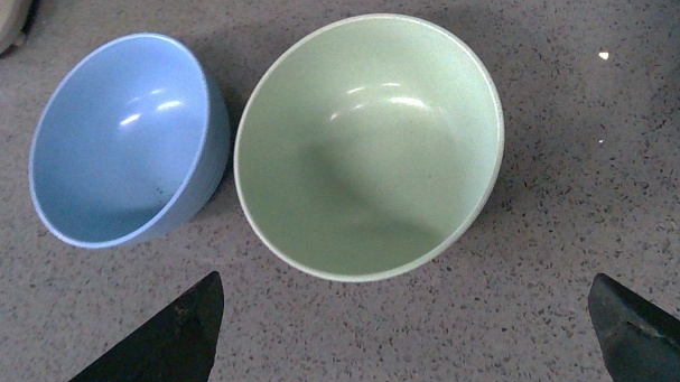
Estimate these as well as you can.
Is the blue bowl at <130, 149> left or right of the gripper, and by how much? 0.171 m to the left.
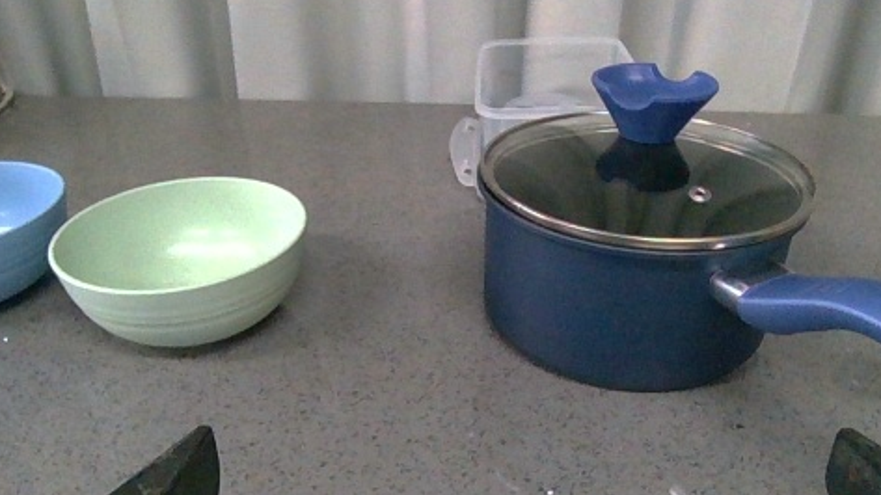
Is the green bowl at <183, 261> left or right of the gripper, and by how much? 0.172 m to the left.
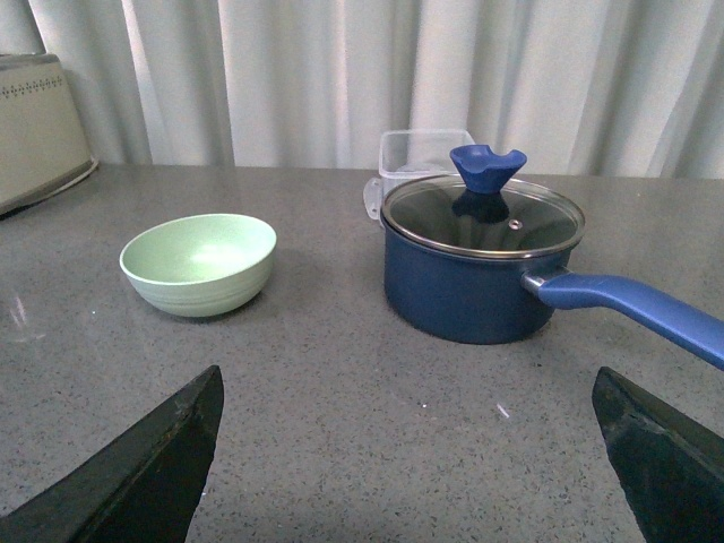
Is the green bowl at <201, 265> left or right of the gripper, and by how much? 0.172 m to the left.
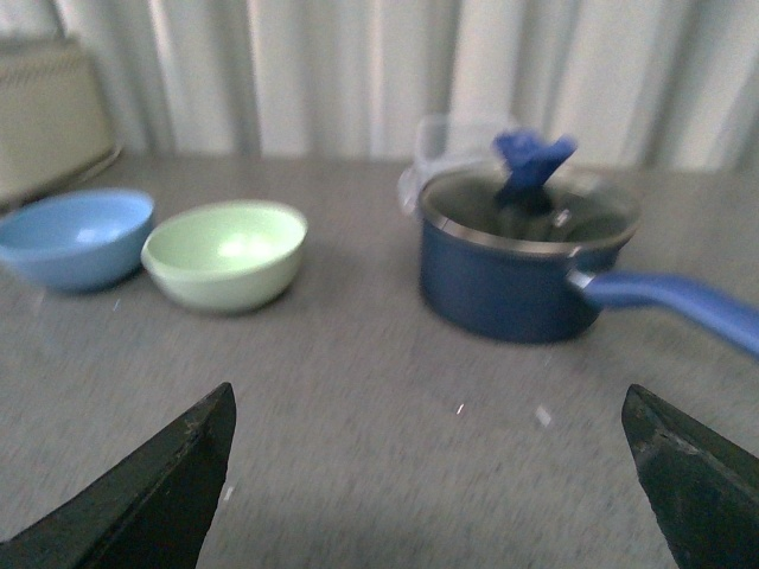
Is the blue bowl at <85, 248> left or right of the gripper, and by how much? 0.253 m to the left.
